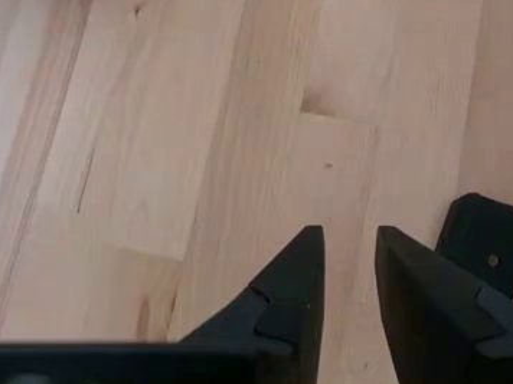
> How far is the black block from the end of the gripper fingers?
0.15 m
